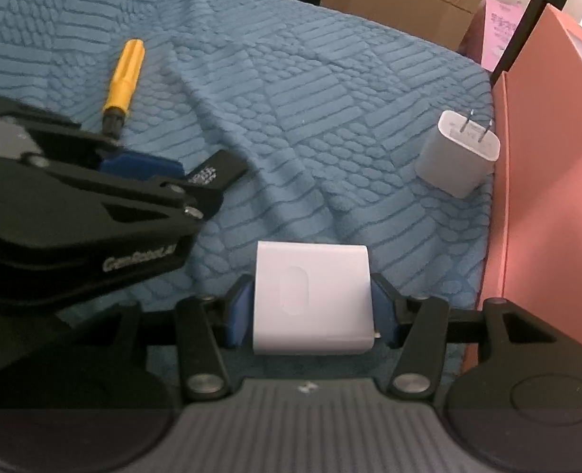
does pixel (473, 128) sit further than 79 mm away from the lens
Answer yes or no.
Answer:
yes
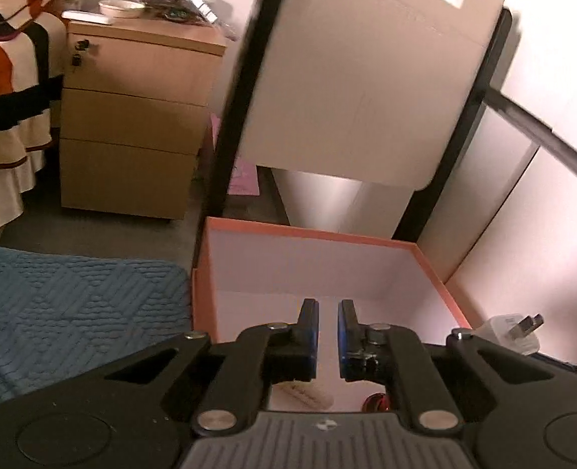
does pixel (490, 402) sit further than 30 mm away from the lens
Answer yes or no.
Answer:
yes
